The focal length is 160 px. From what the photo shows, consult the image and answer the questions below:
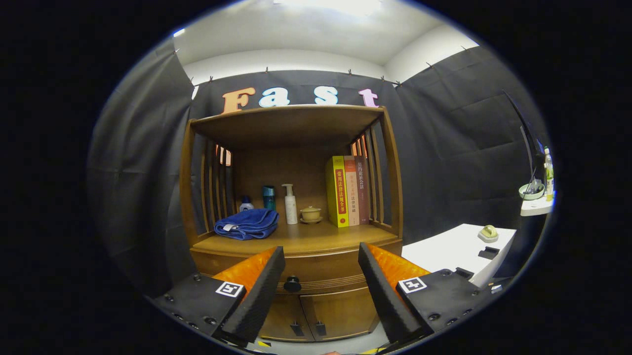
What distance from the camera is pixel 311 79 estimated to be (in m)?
1.514

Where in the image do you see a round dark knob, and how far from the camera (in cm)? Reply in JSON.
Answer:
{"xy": [292, 284], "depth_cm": 28.5}

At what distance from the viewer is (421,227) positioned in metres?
1.361

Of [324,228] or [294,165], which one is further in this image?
[294,165]

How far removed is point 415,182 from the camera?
1398 mm

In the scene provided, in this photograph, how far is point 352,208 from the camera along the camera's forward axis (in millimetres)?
567

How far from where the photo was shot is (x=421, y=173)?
142.5 centimetres

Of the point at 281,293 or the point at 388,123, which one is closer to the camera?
the point at 281,293

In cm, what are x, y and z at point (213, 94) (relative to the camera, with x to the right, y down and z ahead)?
(-122.6, -117.3, 126.9)

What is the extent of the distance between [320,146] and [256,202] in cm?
44.4

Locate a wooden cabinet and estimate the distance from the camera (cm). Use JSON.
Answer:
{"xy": [390, 162], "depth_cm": 42.0}

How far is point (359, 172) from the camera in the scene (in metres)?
0.593

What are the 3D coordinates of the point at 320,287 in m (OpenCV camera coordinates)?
(0.001, 0.286, 0.315)

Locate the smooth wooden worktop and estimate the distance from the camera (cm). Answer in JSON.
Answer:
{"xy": [306, 239], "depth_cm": 44.6}

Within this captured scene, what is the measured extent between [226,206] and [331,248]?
48.7cm

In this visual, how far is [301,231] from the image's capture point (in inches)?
21.46

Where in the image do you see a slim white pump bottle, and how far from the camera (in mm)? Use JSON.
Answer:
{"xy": [290, 204], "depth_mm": 692}

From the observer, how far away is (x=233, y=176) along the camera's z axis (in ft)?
2.316

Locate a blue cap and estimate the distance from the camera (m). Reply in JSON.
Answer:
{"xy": [246, 203], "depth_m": 0.660}

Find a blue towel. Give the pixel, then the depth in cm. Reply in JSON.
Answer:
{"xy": [247, 224], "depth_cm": 44.7}

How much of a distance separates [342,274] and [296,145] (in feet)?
2.117

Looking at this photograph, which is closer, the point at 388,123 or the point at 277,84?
the point at 388,123

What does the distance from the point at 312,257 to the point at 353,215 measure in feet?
0.908
